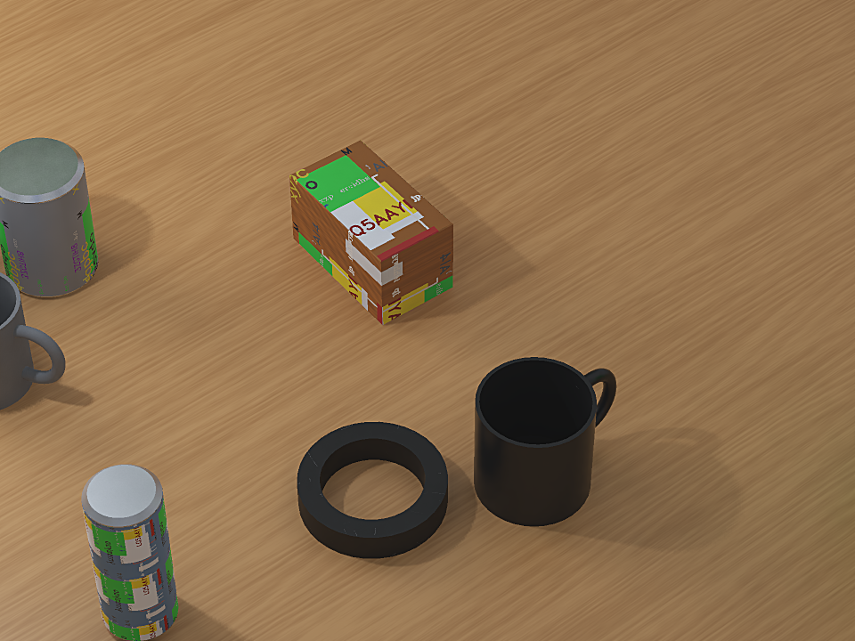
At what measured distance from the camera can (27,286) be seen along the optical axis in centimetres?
177.7

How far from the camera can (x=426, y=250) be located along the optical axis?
1.741 meters

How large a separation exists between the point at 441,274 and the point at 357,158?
116 millimetres

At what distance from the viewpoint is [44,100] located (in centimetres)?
195.3

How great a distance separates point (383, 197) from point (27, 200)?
10.79 inches

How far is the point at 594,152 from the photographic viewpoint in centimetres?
190.4

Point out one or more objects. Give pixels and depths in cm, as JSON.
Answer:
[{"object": "mug", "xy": [537, 417], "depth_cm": 166.5}, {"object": "can", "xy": [45, 218], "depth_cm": 172.2}]

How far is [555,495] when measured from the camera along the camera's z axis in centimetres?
160.4

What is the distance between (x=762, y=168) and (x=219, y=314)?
47.5 centimetres

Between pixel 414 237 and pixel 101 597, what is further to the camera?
pixel 414 237

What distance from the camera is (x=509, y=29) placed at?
6.621ft

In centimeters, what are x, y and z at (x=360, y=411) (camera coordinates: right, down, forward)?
(-5.1, 6.9, 170.3)

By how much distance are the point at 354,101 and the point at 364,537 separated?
49.8 centimetres

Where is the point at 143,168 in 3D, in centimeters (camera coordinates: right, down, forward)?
(-23.8, -12.7, 189.2)

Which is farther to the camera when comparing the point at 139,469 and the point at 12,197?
the point at 12,197

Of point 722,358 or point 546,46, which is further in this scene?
point 546,46

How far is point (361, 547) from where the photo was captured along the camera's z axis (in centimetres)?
159.8

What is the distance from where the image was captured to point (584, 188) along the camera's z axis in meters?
1.874
